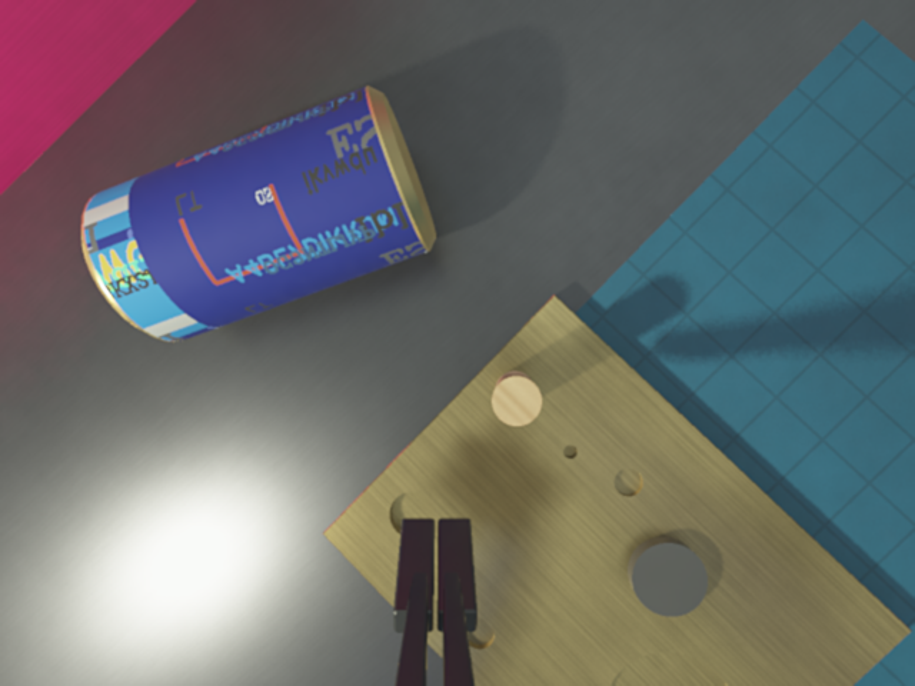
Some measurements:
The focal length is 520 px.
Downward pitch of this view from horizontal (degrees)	84 degrees
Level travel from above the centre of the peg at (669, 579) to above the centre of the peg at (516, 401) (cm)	10cm
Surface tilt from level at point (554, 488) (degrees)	0 degrees
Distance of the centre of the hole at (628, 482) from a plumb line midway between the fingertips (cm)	7cm
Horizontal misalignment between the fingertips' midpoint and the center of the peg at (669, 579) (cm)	10cm
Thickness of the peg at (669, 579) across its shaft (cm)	3cm
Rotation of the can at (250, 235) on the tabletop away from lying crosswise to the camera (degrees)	19 degrees
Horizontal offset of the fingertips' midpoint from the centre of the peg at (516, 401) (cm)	4cm
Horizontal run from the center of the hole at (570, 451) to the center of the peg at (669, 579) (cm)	6cm
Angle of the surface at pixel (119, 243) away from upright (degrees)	88 degrees
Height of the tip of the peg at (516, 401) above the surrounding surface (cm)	5cm
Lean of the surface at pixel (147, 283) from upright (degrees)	60 degrees
